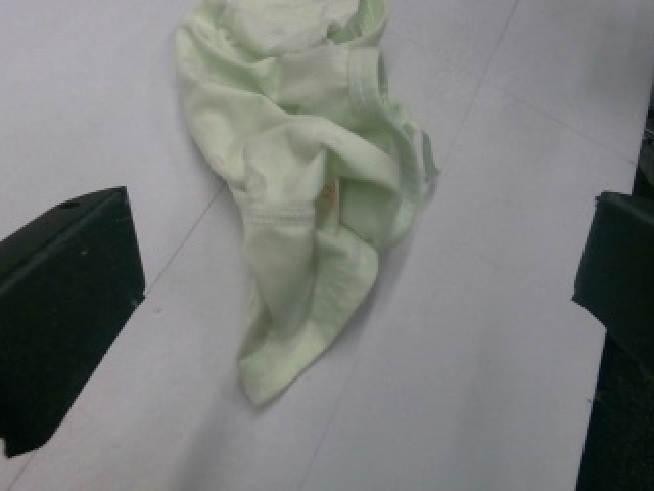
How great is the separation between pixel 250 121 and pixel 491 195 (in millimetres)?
133

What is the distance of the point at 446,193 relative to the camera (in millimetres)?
233

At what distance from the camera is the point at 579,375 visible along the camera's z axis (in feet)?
0.686

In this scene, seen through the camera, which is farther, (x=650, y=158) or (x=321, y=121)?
(x=650, y=158)

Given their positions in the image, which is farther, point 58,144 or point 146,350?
point 58,144

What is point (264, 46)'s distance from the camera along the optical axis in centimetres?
20.3

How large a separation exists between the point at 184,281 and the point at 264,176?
62 millimetres

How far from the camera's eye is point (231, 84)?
205mm

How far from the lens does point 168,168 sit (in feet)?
0.687

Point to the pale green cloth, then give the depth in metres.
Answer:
[305, 193], 0.152 metres

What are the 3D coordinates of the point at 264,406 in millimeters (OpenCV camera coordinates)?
(-25, 64, 178)

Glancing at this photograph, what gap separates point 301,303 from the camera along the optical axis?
0.574ft

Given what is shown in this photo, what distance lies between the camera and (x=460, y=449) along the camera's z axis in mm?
186

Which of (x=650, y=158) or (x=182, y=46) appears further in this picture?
(x=650, y=158)

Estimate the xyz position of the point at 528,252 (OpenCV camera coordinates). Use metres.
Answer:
(0.105, 0.004, 0.229)

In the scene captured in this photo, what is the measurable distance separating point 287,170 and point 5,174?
0.431 ft

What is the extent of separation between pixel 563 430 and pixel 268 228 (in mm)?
160

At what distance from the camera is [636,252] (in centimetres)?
7.6
